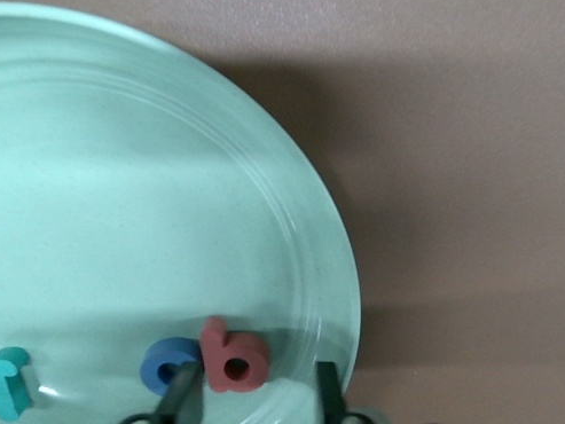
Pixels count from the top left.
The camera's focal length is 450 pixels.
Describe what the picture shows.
A gripper reaches over a mint-green plate holding red, blue and teal letter-like pieces, on a brown surface.
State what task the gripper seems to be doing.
The gripper seems to be picking up or placing a toy letter on a plate.
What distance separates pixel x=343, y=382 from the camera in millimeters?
About 155 millimeters from the camera.
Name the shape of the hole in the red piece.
Round
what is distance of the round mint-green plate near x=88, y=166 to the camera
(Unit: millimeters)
153 millimeters.
